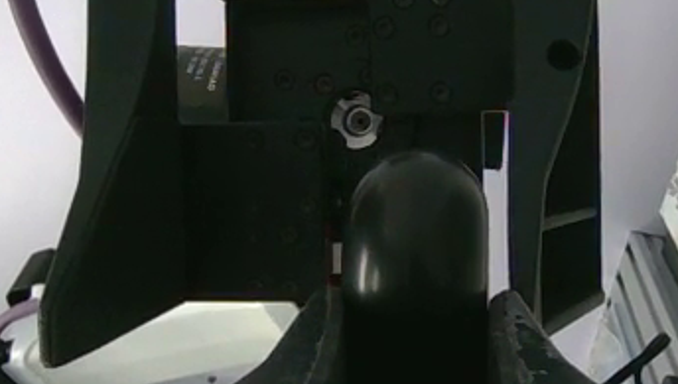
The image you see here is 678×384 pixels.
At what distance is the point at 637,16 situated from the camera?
2.208 feet

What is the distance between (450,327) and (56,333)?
0.08m

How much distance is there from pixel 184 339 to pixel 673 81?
0.48 metres

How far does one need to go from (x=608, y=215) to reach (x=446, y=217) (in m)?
0.66

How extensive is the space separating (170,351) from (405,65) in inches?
9.43

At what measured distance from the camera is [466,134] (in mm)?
238

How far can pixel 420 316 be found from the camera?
12.8 cm

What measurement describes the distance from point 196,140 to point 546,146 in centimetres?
10.2

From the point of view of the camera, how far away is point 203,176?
0.786 ft

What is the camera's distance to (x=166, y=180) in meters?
0.23

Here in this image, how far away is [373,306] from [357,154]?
12.1cm

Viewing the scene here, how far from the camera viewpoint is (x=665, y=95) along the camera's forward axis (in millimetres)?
695

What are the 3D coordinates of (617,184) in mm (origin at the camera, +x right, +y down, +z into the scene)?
(247, -7, 733)

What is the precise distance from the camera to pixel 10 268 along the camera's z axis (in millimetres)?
855

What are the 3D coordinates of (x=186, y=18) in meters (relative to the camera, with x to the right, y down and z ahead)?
(-0.125, -0.144, 0.728)

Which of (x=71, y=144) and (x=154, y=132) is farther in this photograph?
(x=71, y=144)

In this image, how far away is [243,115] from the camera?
252 mm

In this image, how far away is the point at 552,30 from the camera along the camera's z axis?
0.20 metres

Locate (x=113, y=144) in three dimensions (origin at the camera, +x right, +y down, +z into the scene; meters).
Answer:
(-0.051, -0.011, 0.201)
